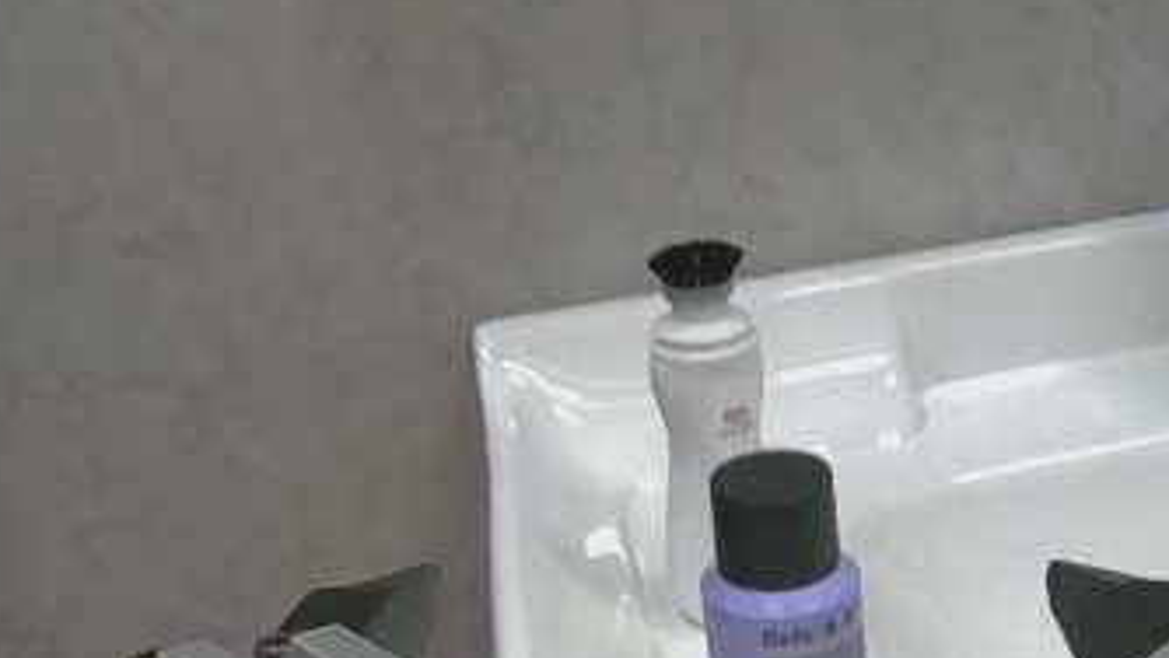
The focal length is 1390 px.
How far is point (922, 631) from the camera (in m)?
0.592
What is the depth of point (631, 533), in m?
0.607
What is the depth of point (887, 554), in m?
0.609
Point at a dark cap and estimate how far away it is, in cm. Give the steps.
Pixel: (778, 540)
Edge pixels: (768, 453), (780, 585)
Apparent span = sqrt((780 - 768)^2 + (585 - 453)^2) = 133 px
Real span: about 3.6 cm
Depth = focal length * real span / apparent span = 1390 * 3.6 / 133 = 37.6 cm
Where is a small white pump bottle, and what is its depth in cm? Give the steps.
Pixel: (708, 362)
Edge pixels: (666, 432), (757, 432)
Apparent span = 757 - 666 = 91 px
Real span: about 3.3 cm
Depth = focal length * real span / apparent span = 1390 * 3.3 / 91 = 50.4 cm
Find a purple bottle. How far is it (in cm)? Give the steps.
Pixel: (785, 628)
Edge pixels: (701, 588), (858, 576)
Apparent span = sqrt((858 - 701)^2 + (588 - 576)^2) = 157 px
Real span: about 4.3 cm
Depth = focal length * real span / apparent span = 1390 * 4.3 / 157 = 38.1 cm
